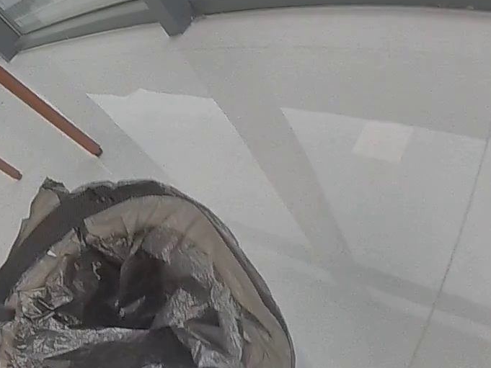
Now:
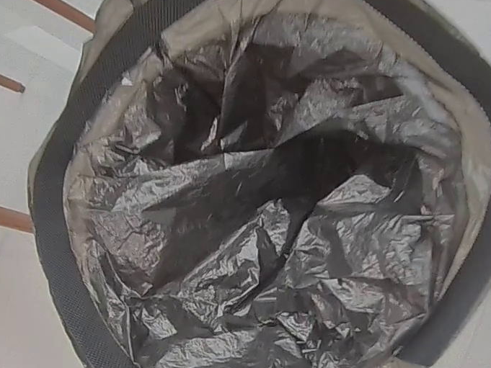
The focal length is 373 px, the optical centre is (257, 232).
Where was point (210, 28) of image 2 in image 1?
[116, 226]
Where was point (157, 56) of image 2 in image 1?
[77, 238]
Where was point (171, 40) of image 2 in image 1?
[89, 226]
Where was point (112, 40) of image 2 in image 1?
[50, 218]
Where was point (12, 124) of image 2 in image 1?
[3, 205]
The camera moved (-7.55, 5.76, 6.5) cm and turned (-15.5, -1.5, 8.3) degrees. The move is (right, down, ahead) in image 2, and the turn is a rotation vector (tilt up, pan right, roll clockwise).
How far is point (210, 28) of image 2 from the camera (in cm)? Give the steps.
Match in image 1: (116, 226)
Lens distortion: too large to triangulate
Depth ≈ 21.1 cm
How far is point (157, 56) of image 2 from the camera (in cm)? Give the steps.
Match in image 1: (77, 238)
Lens distortion: too large to triangulate
Depth ≈ 22.5 cm
